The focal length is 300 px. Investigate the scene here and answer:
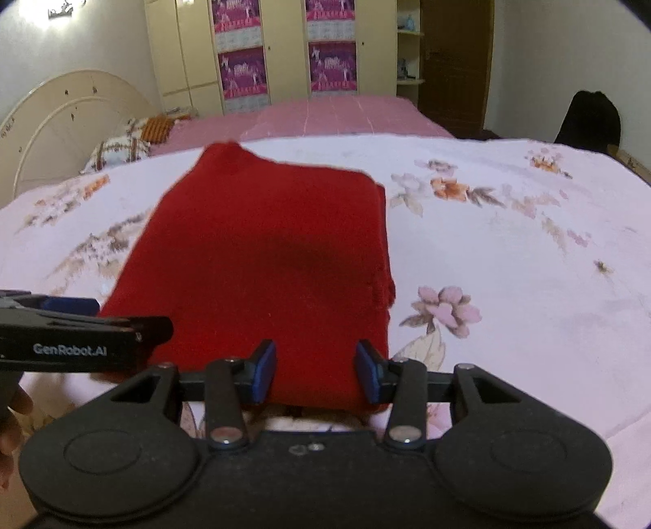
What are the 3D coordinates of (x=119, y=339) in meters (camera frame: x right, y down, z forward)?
(-0.090, 0.028, 0.114)

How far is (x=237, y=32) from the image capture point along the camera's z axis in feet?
5.88

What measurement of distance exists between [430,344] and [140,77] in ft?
8.91

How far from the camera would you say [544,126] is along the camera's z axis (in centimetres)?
188.1

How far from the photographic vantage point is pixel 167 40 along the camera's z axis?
1745mm

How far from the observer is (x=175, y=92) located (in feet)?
6.92

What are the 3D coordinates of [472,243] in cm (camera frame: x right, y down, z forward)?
(15.1, -3.3, 26.8)

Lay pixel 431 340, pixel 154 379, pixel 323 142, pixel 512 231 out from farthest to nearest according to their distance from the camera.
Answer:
pixel 323 142 → pixel 512 231 → pixel 431 340 → pixel 154 379

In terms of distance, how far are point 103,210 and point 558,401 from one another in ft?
1.88

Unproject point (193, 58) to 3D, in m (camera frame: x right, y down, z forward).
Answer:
(-1.057, -1.854, 1.908)

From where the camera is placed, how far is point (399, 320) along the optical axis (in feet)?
0.69

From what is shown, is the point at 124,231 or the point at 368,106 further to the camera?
the point at 368,106

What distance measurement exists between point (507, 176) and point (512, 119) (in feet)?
9.88

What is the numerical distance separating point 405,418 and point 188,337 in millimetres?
132

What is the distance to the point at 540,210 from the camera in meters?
0.30

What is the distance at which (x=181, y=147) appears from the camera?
4.724 feet

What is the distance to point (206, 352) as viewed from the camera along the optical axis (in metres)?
0.15

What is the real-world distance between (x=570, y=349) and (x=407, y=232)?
18.8 centimetres

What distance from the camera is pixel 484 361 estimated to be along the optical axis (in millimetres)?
177

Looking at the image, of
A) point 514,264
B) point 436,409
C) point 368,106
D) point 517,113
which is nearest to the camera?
point 436,409

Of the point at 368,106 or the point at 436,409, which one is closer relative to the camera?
the point at 436,409

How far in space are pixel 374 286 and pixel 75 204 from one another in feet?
1.81

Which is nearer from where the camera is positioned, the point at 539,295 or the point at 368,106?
the point at 539,295
